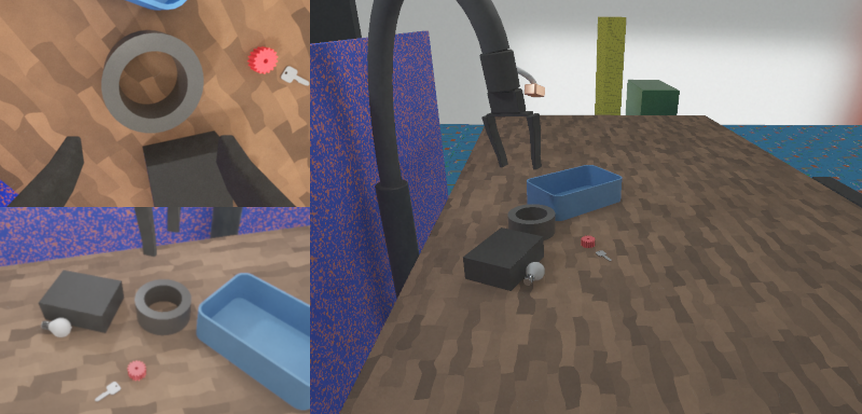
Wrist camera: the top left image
(1) What's the lateral misalignment of the roll of tape relative to the jaws, in inches? Tell me briefly.
Solution: My estimate is 1.0 inches right.
(2) Give the straight-line distance between the box and the tool tip. (in inches) Tell me briefly.
Solution: Estimated at 7.2 inches.
(3) Should the TCP slide left or right to align with the gear? Tell me briefly.
Solution: Right, no doubt.
(4) Does the key lie on the left-hand or right-hand side of the gripper? Tell me briefly.
Solution: Right, no doubt.
(5) Moving forward 20 inches along where it's aimed, does the hand stay short of the gear? Write 1 for yes and 0 for no.
Solution: 0
